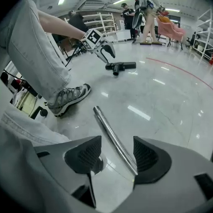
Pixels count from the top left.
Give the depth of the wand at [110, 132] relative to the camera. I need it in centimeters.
23.1 centimeters
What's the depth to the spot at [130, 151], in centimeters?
17.6 centimeters
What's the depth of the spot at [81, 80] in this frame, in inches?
21.0 inches
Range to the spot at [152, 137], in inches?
6.7 inches
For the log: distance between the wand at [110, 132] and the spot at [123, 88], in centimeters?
23.7 centimeters
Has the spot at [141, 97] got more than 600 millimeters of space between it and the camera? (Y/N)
N
